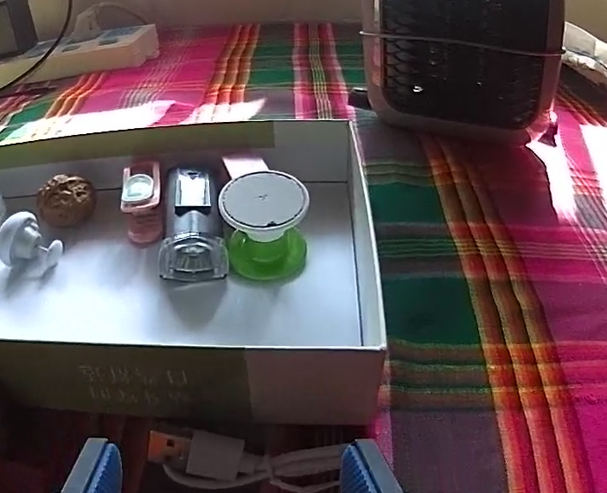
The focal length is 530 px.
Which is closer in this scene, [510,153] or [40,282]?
[40,282]

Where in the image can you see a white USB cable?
(231,460)

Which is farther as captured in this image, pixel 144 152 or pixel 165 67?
pixel 165 67

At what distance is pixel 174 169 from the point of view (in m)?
0.243

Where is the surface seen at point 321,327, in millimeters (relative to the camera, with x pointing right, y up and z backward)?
(7, -29, -190)

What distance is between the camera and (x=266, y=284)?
209mm

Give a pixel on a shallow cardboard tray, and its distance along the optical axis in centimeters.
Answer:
(144, 382), 14.5 centimeters

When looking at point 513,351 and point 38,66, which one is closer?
point 513,351

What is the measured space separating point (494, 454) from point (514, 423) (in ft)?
0.049

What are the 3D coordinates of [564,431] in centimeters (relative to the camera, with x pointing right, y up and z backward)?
(8.9, -5.7, -15.5)

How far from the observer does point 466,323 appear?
0.638ft

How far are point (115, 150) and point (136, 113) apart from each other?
0.113m

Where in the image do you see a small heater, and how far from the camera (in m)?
(464, 23), 0.266 m

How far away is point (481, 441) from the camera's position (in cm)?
15.4

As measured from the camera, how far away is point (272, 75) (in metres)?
0.418

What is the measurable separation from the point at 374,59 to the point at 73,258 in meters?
0.202

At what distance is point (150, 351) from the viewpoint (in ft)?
0.446

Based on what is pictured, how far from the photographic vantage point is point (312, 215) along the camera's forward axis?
9.61 inches

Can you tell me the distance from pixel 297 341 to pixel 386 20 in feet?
0.639

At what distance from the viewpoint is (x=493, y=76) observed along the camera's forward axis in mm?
277
